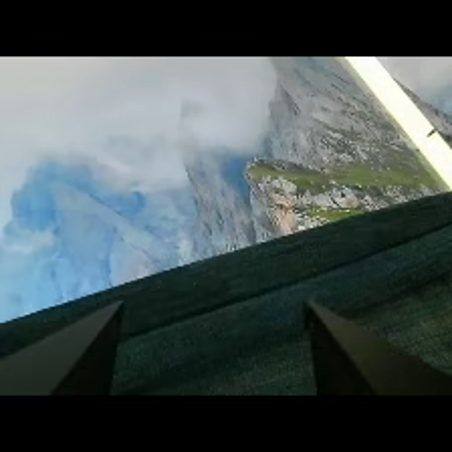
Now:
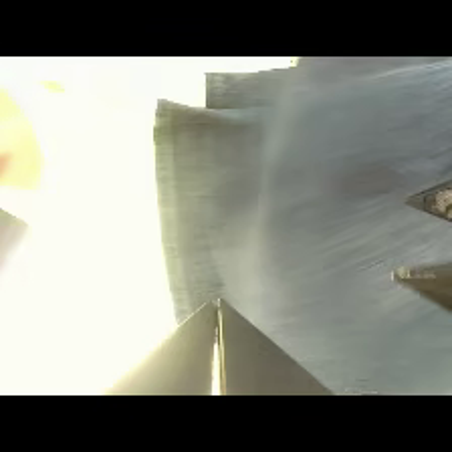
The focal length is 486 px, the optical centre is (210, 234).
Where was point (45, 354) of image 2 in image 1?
out of view
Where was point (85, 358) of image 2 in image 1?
out of view
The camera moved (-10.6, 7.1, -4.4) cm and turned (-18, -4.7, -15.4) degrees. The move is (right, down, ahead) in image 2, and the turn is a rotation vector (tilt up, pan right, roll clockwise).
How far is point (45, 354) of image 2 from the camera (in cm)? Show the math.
Same point in image 1: out of view, so can't triangulate
Depth by eye ≈ 44.5 cm
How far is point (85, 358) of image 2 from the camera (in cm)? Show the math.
Same point in image 1: out of view, so can't triangulate
Depth by eye ≈ 44.6 cm
